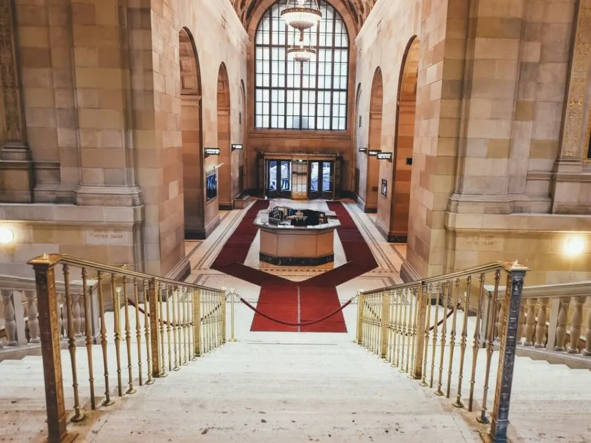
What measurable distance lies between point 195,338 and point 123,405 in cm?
230

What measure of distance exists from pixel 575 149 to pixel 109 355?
729 cm

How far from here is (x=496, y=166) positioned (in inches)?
284

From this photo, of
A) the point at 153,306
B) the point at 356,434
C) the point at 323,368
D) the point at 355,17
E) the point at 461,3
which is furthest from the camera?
the point at 355,17

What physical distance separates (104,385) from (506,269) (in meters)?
2.73

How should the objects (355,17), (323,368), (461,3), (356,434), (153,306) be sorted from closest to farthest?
1. (356,434)
2. (153,306)
3. (323,368)
4. (461,3)
5. (355,17)

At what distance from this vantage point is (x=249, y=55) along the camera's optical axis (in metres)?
21.1

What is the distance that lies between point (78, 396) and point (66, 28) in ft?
20.3

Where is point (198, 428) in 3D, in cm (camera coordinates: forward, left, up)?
(261, 54, -116)

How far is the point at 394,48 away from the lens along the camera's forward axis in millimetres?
12180

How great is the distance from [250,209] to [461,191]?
11.6 m

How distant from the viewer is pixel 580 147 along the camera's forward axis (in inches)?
289

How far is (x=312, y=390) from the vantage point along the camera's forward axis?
11.1ft

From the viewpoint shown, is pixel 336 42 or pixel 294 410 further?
pixel 336 42

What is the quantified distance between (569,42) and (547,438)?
21.9 feet

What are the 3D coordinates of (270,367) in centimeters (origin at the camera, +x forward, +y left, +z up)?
(445, 24, -140)

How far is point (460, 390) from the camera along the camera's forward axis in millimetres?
2938

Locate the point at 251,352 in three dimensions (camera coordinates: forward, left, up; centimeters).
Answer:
(536, 50, -152)

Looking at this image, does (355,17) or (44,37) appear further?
(355,17)

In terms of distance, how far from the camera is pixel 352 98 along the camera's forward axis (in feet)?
70.0

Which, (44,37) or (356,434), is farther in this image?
(44,37)

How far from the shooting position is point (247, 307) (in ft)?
26.6

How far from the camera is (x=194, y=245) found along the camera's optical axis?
11.9 metres
